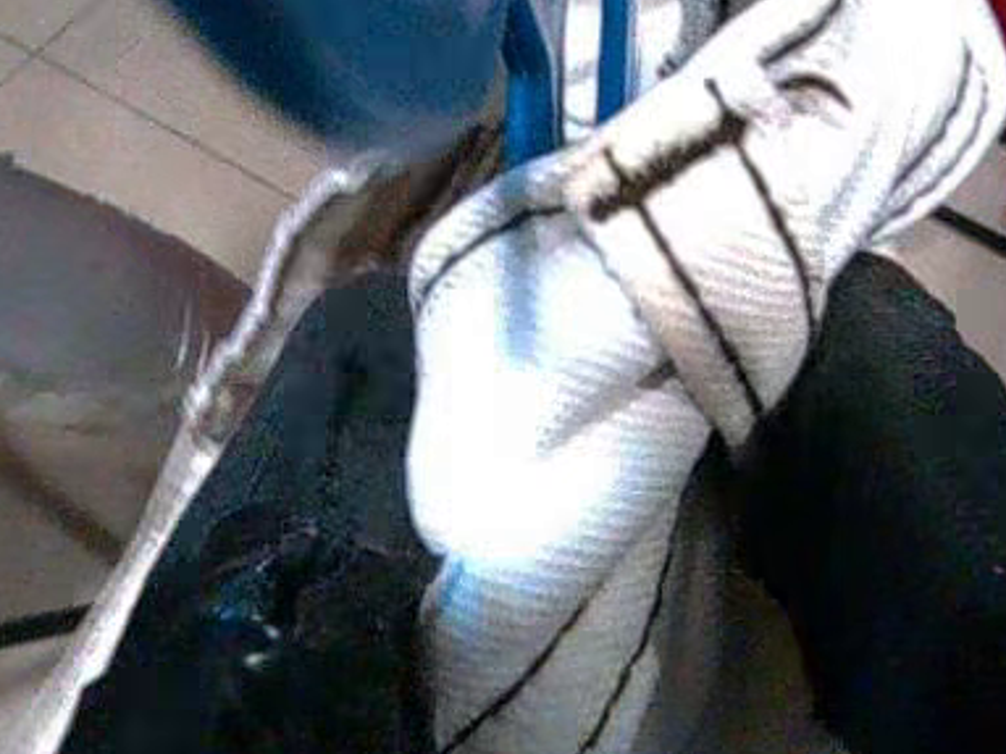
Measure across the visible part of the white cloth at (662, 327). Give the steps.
Actual size ≈ 2.4 cm
Edge pixels: (447, 217), (784, 390)
Apparent size = √((784 − 447)² + (390 − 217)²) = 379 px
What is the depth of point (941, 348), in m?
0.069
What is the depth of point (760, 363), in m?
0.064
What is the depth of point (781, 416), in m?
0.070
